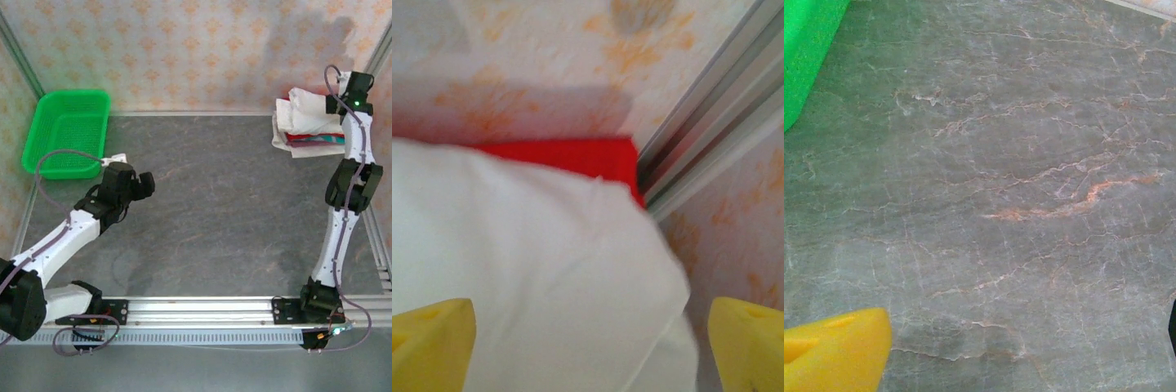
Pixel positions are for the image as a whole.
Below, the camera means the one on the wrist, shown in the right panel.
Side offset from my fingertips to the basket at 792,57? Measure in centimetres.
12.7 left

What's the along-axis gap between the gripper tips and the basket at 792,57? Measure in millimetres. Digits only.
114

